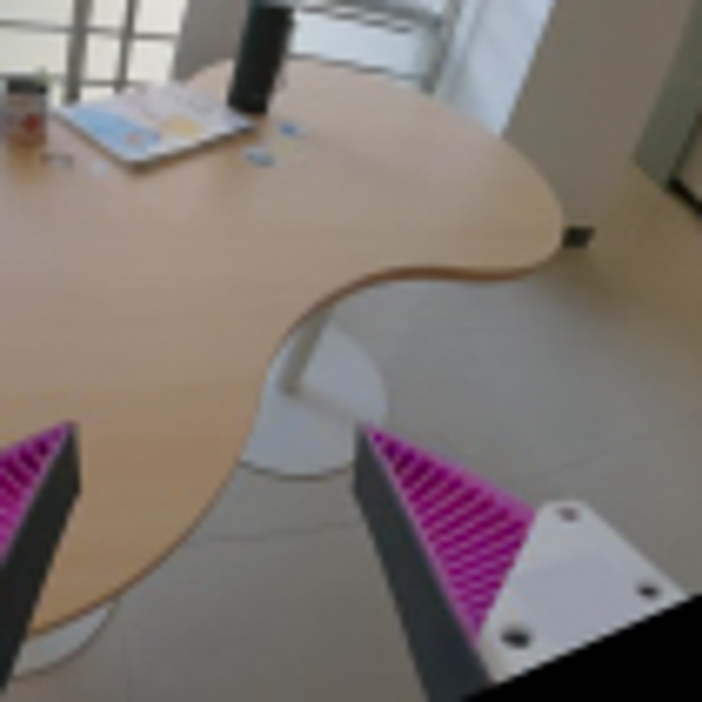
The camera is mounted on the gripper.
What is the depth value of the laptop at <157, 123>? Reply in plain English.
Roughly 82.5 centimetres.
For this photo, is the desk at <103, 277> or the surface at <471, 217> closer to the camera? Reply in plain English.
That's the desk at <103, 277>.
Could you check which is nearer to the camera, the surface at <317, 544> or the surface at <645, 571>? Reply in plain English.
Going with the surface at <645, 571>.
How far from the camera would you say the surface at <143, 23> is? Reply in plain English.
176.4 centimetres from the camera.
How do the surface at <137, 150> and the surface at <564, 304> compare, which is closer to the camera? Reply in plain English.
Going with the surface at <137, 150>.
Checking: how far is the desk at <103, 277> from the laptop at <157, 123>? Reply in plain English.
Looks like 37.3 centimetres.
Checking: how far is the surface at <437, 377> from the surface at <645, 571>? Reply in plain English.
Best guess: 175.5 centimetres.
